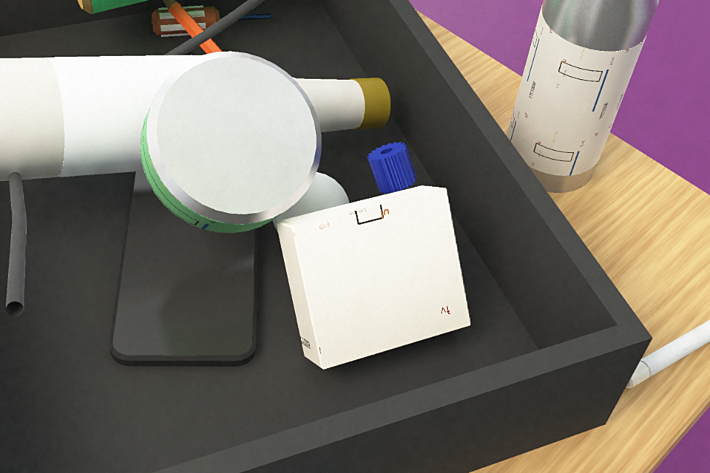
more remote of the screwdriver @ (199,13) and the spot at (405,306) ... the screwdriver @ (199,13)
nearer the camera, the box @ (374,274) or the spot at (353,26) ... the box @ (374,274)
the spot at (333,261) camera distance ... 461 mm
3D distance between the box @ (374,274) and the spot at (353,26) ... 236 mm
the can @ (230,142) vs the spot at (316,428) depth delta ... 74 mm
the gear @ (392,168) range from camera ... 496 mm
